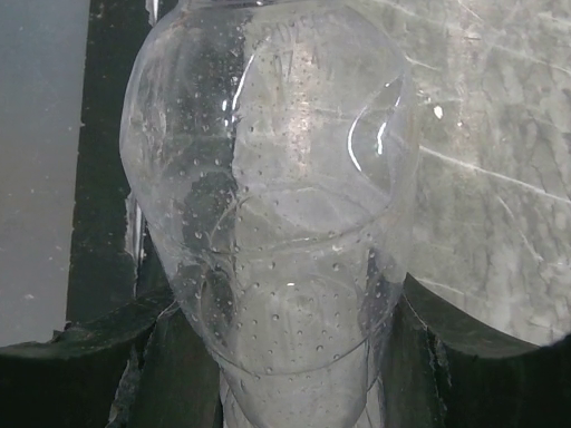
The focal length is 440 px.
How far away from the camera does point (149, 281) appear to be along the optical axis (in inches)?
11.96

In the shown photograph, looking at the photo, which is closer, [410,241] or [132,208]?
[410,241]

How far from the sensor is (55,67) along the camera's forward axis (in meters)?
0.337

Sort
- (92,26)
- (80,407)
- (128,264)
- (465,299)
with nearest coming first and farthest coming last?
(80,407) < (465,299) < (128,264) < (92,26)

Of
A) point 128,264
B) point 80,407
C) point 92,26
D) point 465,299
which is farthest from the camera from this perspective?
point 92,26

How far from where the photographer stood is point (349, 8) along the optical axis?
0.290 m

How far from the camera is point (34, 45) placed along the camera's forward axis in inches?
13.51

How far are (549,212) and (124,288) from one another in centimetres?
27.7

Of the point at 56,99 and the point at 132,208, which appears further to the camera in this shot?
the point at 56,99

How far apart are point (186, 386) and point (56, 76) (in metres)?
0.315

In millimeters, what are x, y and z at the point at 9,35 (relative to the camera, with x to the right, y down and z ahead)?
(-213, -139, 349)

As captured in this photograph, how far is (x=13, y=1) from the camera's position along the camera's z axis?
1.153 ft

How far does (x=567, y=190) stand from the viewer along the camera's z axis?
250 mm

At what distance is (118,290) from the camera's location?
307mm

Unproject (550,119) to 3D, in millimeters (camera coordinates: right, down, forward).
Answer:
(162, -58, 255)

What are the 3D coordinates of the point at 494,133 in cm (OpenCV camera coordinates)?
(13.0, -5.0, 26.2)

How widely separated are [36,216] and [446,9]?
32.0 cm

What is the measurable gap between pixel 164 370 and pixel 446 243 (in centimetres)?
21.8

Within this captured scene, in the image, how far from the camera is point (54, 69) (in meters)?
0.337

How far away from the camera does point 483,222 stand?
0.851 feet

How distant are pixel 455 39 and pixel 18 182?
1.066 ft

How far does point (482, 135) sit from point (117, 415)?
0.259m

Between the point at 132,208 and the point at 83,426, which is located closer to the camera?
the point at 83,426
